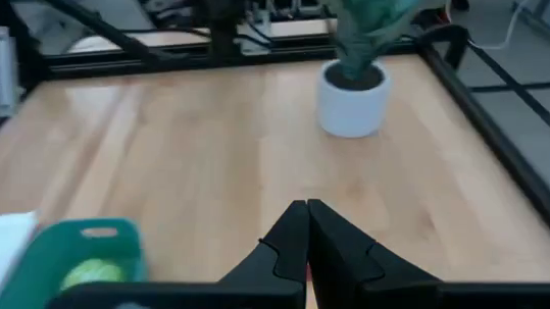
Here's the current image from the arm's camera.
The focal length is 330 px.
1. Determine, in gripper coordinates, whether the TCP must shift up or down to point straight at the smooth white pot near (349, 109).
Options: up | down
down
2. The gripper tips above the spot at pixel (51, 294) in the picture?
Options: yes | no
yes
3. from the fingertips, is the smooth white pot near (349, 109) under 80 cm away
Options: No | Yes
Yes
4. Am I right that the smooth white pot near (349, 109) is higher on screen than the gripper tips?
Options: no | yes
yes
